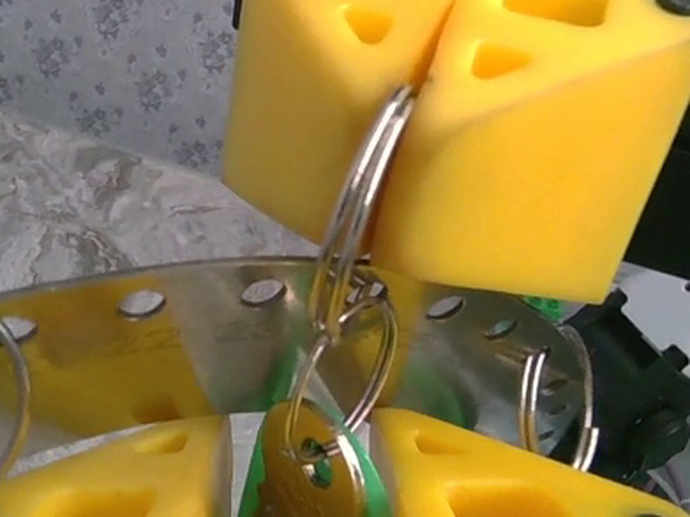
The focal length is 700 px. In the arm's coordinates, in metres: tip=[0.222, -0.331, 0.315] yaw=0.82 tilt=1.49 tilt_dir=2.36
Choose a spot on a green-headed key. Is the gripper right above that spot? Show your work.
Green-headed key: at (300, 487)
Going straight down, the gripper lands at: (298, 450)
Error right in the image ≈ -0.001 m
Error up in the image ≈ -0.011 m
Image right, in the arm's axes = (cos(yaw), sin(yaw)) = (cos(0.82), sin(0.82)) = (0.682, 0.731)
Image up, in the arm's axes = (-sin(yaw), cos(yaw)) = (-0.731, 0.682)
Move = error right × image right + error up × image up = -0.001 × (0.682, 0.731) + (-0.011) × (-0.731, 0.682) = (0.007, -0.008) m
Goal = tip + move = (0.222, -0.331) + (0.007, -0.008) = (0.229, -0.339) m
Length of the move = √(0.007² + (-0.008)²) = 0.011 m
Lined up (within 0.02 m)? 0.011 < 0.02, so yes
